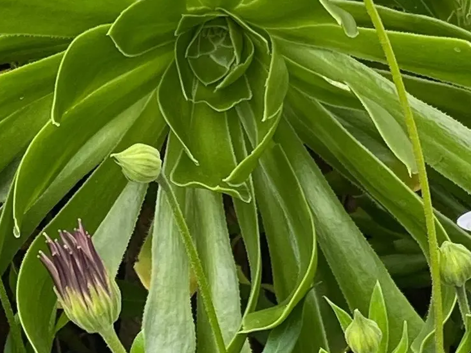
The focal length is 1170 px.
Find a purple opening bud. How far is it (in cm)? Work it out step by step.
Pixel: (82, 281)
Endpoints: (60, 231), (105, 330)
Size in pixels = √((105 - 60)² + (330 - 231)²) = 109 px
Real size ≈ 2.3 cm
Distance = focal length × real size / size in pixels = 1170 × 2.3 / 109 = 24.7 cm
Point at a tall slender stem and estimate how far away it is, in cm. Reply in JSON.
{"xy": [409, 117], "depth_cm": 24.7}
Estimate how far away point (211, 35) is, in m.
0.378
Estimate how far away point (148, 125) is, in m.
0.382
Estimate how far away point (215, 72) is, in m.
0.372
